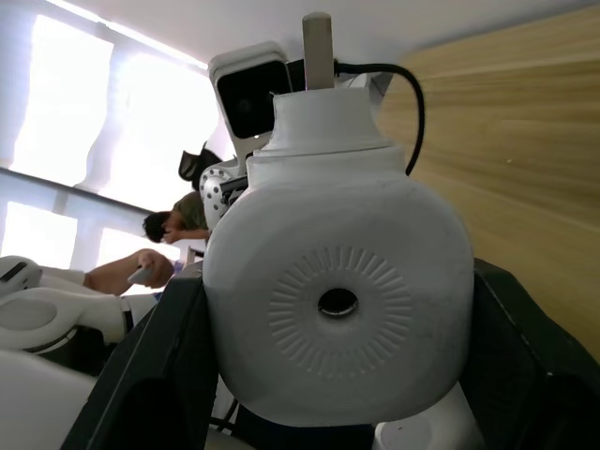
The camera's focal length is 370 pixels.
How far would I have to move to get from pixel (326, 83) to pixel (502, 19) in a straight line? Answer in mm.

roughly 498 mm

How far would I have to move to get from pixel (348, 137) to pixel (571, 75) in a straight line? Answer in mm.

roughly 368 mm

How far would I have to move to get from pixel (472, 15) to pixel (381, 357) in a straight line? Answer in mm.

roughly 567 mm

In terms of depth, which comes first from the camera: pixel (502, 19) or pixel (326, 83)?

Pixel (326, 83), I think.

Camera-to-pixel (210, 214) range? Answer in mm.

I'd estimate 316 mm.

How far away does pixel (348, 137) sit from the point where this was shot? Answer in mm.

Somewhere near 77 mm.

